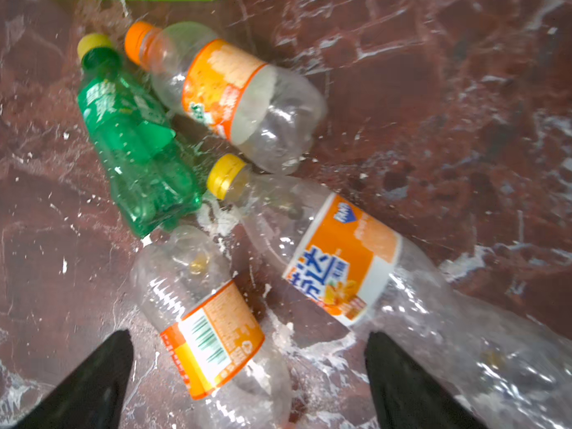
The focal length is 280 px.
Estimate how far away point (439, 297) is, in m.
0.15
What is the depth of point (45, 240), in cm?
25.8
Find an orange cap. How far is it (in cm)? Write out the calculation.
Location: (138, 34)
Edges: (129, 57), (147, 23)
Span in pixels = sqrt((147 - 129)^2 + (57 - 23)^2) = 38 px
True span: about 2.8 cm
Distance from the camera = focal length * true span / span in pixels = 280 * 2.8 / 38 = 20.6 cm
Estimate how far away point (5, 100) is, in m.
0.28
